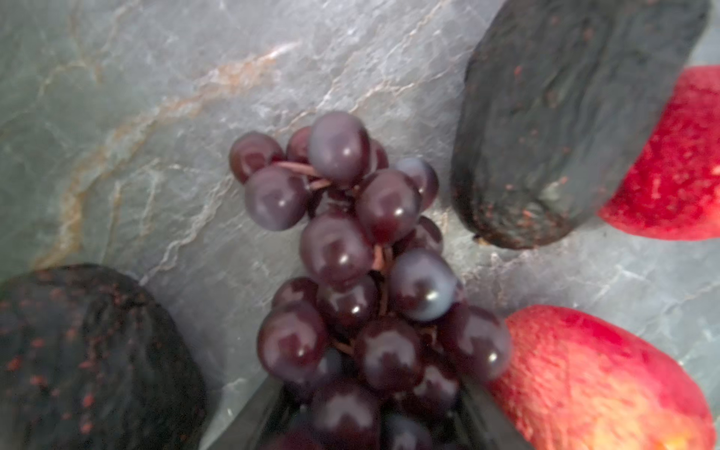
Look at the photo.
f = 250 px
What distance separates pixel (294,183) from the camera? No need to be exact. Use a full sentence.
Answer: Seen from the camera, pixel (294,183) lies at a depth of 3 in.
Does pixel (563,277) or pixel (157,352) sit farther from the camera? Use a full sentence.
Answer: Measured from the camera, the farther of pixel (563,277) and pixel (157,352) is pixel (563,277).
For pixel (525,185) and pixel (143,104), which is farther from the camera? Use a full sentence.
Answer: Seen from the camera, of pixel (525,185) and pixel (143,104) the further one is pixel (143,104).
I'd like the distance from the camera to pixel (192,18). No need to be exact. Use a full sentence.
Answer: The z-distance from the camera to pixel (192,18) is 4 in.
